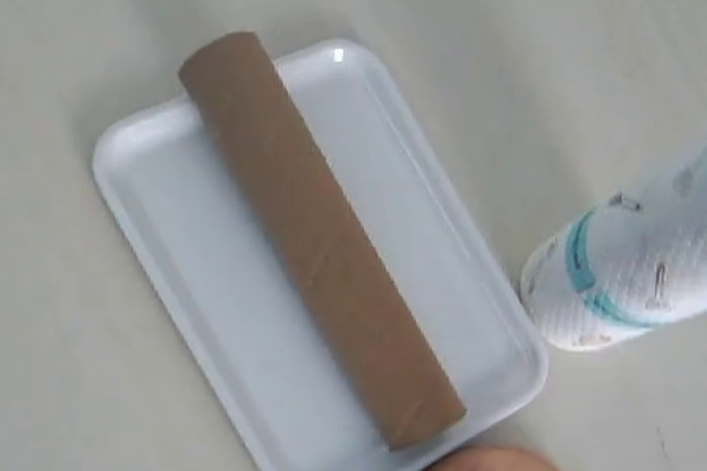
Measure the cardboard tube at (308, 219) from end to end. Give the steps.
True size ~ 24.5 cm
Edge pixels: (210, 44), (430, 437)
Apparent size = sqrt((430 - 210)**2 + (437 - 44)**2) = 450 px
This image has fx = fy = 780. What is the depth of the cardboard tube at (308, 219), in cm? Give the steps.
Depth = focal length * true size / apparent size = 780 * 24.5 / 450 = 42.5 cm
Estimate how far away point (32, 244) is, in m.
0.434
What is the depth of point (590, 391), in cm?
51.0
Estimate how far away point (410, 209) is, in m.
0.500
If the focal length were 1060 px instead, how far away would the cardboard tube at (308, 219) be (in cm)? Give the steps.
Depth = focal length * true size / apparent size = 1060 * 24.5 / 450 = 57.7 cm
